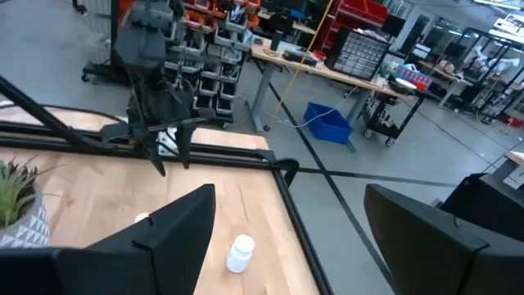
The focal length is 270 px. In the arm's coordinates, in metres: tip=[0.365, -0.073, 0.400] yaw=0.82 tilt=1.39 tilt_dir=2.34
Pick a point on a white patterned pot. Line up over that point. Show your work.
White patterned pot: at (28, 233)
Spot straight below the gripper: below the picture
Error right in the picture ≈ -0.253 m
Error up in the picture ≈ 0.160 m
Picture right, in the arm's axes = (cos(yaw), sin(yaw)) = (cos(0.82), sin(0.82)) = (0.682, 0.731)
Picture up, in the arm's axes = (-sin(yaw), cos(yaw)) = (-0.731, 0.682)
Move = error right × picture right + error up × picture up = -0.253 × (0.682, 0.731) + 0.160 × (-0.731, 0.682) = (-0.290, -0.076) m
Goal = tip + move = (0.365, -0.073) + (-0.290, -0.076) = (0.075, -0.149) m
Distance to move = √((-0.290)² + (-0.076)²) = 0.300 m
Already lined up (within 0.02 m)? 0.300 ≥ 0.02, so no
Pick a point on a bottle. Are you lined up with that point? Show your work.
Bottle: at (241, 253)
Spot straight below the gripper: below the picture
Error right in the picture ≈ 0.050 m
Error up in the picture ≈ 0.230 m
Picture right, in the arm's axes = (cos(yaw), sin(yaw)) = (cos(0.82), sin(0.82)) = (0.682, 0.731)
Picture up, in the arm's axes = (-sin(yaw), cos(yaw)) = (-0.731, 0.682)
Move = error right × picture right + error up × picture up = 0.050 × (0.682, 0.731) + 0.230 × (-0.731, 0.682) = (-0.134, 0.193) m
Goal = tip + move = (0.365, -0.073) + (-0.134, 0.193) = (0.231, 0.120) m
Distance to move = √((-0.134)² + 0.193²) = 0.235 m
Lined up (within 0.02 m)? 0.235 ≥ 0.02, so no
